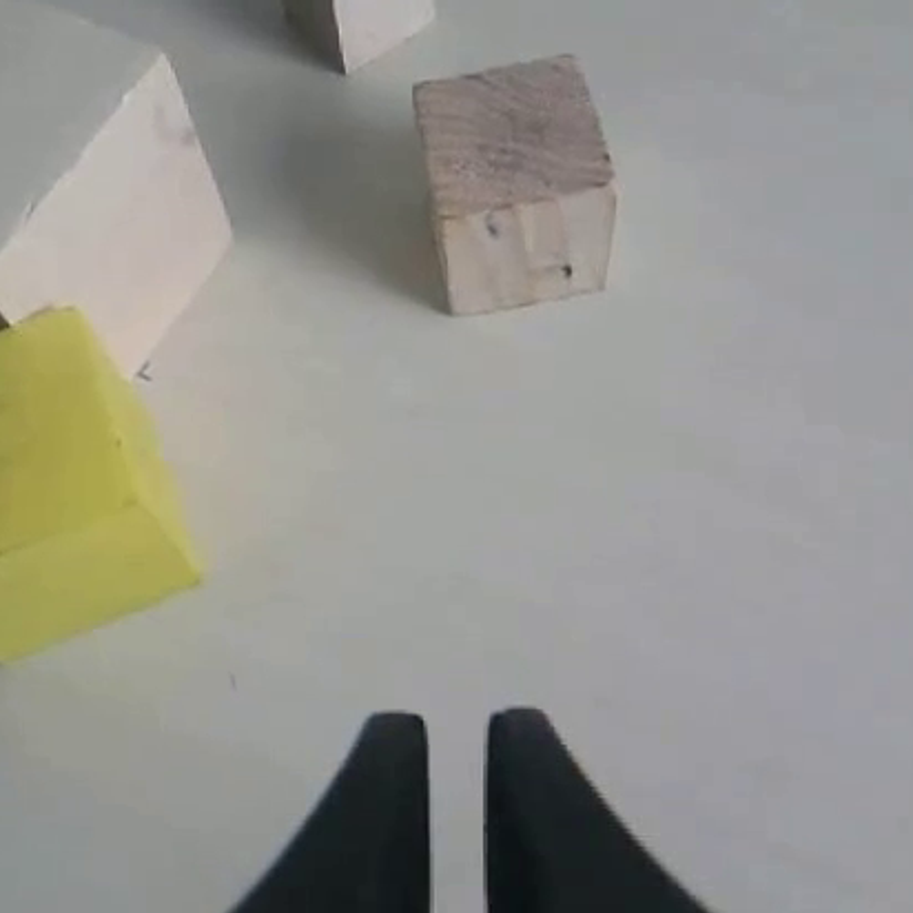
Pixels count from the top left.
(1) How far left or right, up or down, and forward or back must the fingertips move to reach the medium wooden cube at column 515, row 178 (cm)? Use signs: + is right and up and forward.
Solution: [2.1, 4.9, 21.0]
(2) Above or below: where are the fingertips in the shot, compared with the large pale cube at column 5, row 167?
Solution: below
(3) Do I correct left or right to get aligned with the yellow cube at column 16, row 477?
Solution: left
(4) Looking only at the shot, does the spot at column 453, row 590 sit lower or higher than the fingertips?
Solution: higher
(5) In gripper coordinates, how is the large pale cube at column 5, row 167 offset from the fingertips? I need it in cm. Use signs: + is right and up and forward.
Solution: [-10.7, 5.4, 18.2]
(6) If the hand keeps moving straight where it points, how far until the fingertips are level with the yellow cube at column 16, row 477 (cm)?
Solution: 14.2
